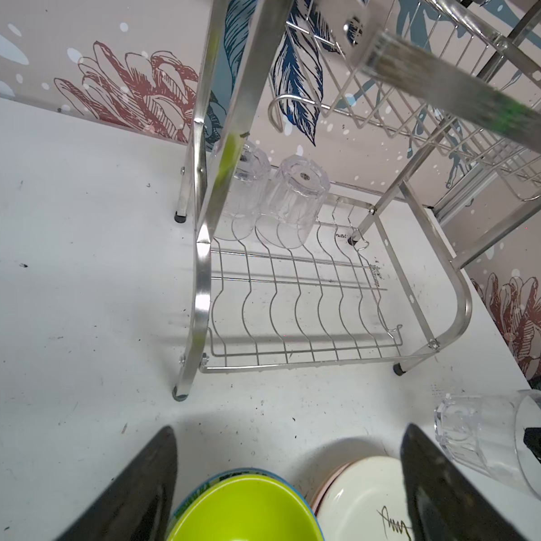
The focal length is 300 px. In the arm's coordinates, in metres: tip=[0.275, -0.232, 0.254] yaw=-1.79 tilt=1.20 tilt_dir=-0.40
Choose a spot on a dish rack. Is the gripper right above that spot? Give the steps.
Dish rack: at (323, 288)
Spot straight below the gripper: (184, 494)
Error right in the picture ≈ 0.176 m
Error up in the picture ≈ 0.262 m
Picture right, in the arm's axes = (cos(yaw), sin(yaw)) = (cos(-1.79), sin(-1.79)) = (-0.217, -0.976)
Picture up, in the arm's axes = (-sin(yaw), cos(yaw)) = (0.976, -0.217)
Move = error right × picture right + error up × picture up = 0.176 × (-0.217, -0.976) + 0.262 × (0.976, -0.217) = (0.218, -0.229) m
Goal = tip + move = (0.275, -0.232) + (0.218, -0.229) = (0.493, -0.461) m
Length of the move = √(0.218² + (-0.229)²) = 0.316 m
Lined up (within 0.02 m)? 0.316 ≥ 0.02, so no
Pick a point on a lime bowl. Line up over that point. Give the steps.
Lime bowl: at (245, 504)
Spot straight below the gripper: (184, 494)
Error right in the picture ≈ 0.043 m
Error up in the picture ≈ -0.005 m
Picture right, in the arm's axes = (cos(yaw), sin(yaw)) = (cos(-1.79), sin(-1.79)) = (-0.217, -0.976)
Picture up, in the arm's axes = (-sin(yaw), cos(yaw)) = (0.976, -0.217)
Move = error right × picture right + error up × picture up = 0.043 × (-0.217, -0.976) + (-0.005) × (0.976, -0.217) = (-0.014, -0.041) m
Goal = tip + move = (0.275, -0.232) + (-0.014, -0.041) = (0.261, -0.273) m
Length of the move = √((-0.014)² + (-0.041)²) = 0.043 m
Already lined up (within 0.02 m)? 0.043 ≥ 0.02, so no
